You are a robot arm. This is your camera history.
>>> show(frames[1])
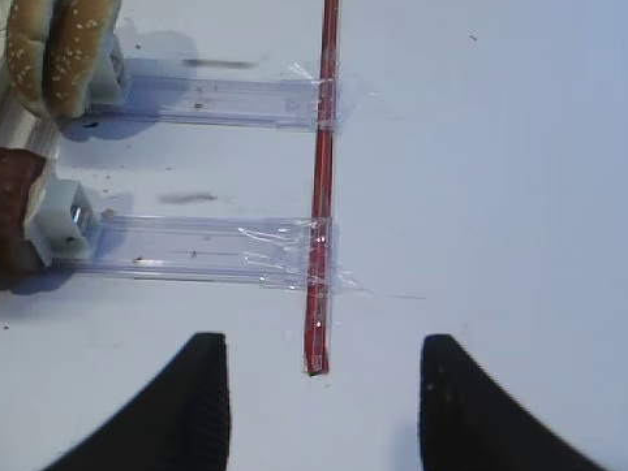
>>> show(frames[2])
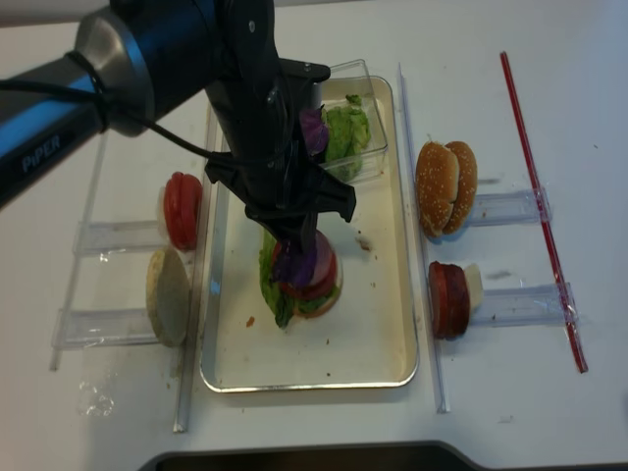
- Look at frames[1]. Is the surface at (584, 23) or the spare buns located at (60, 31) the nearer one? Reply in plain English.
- The nearer to the camera, of the surface at (584, 23) and the spare buns located at (60, 31), is the spare buns located at (60, 31).
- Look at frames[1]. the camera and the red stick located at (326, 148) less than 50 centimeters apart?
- Yes
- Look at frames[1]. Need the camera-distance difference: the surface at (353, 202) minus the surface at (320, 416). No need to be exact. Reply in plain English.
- Seen from the camera, the surface at (353, 202) lies further off than the surface at (320, 416) by about 6 centimeters.
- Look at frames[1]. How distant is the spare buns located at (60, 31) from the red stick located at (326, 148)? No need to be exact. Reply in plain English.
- Taking depth into account, the red stick located at (326, 148) and the spare buns located at (60, 31) are 15 centimeters apart.
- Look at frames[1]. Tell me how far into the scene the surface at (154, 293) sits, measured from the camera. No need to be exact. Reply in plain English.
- The surface at (154, 293) is at a depth of 32 centimeters.
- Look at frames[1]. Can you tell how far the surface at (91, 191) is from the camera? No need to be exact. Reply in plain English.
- In camera coordinates, the surface at (91, 191) has a depth of 35 centimeters.
